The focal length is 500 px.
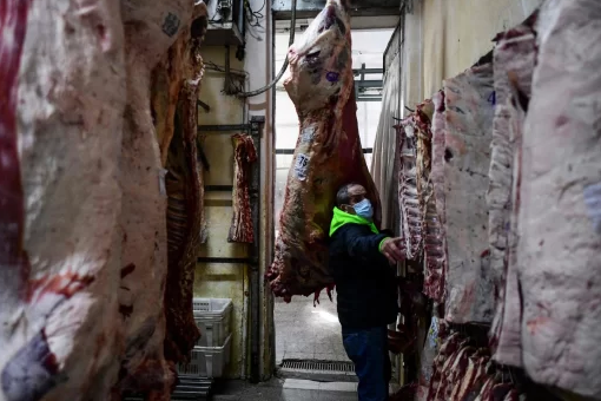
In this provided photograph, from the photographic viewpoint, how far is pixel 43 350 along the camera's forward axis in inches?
33.1

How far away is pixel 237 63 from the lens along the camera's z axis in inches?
169

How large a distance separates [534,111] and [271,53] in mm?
3658

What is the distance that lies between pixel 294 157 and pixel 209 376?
72.3 inches

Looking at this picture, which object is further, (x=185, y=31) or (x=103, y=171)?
(x=185, y=31)

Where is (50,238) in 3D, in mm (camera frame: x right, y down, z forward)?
(-472, 72, 916)

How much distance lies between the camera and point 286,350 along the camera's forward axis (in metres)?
5.00

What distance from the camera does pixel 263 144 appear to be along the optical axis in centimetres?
423

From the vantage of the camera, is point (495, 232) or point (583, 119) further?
point (495, 232)

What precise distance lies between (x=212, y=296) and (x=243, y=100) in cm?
169

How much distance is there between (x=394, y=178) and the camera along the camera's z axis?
3734 millimetres

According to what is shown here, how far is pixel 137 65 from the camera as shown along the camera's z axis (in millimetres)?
1260

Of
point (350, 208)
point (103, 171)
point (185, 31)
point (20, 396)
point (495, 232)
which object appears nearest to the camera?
point (20, 396)

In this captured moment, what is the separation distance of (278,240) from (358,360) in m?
0.99

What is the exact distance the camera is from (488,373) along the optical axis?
1.55m

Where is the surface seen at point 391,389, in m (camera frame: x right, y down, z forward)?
(0.75, 1.56, 4.15)

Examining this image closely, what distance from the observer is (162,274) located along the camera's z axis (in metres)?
1.33

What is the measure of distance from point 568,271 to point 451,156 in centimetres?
66

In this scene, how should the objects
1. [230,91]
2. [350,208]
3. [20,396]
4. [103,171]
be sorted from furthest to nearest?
[230,91]
[350,208]
[103,171]
[20,396]

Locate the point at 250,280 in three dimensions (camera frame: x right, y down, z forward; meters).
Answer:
(-0.43, 0.68, 4.24)

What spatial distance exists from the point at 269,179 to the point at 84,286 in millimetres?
3402

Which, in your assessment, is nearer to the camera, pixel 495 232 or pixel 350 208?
pixel 495 232

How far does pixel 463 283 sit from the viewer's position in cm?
149
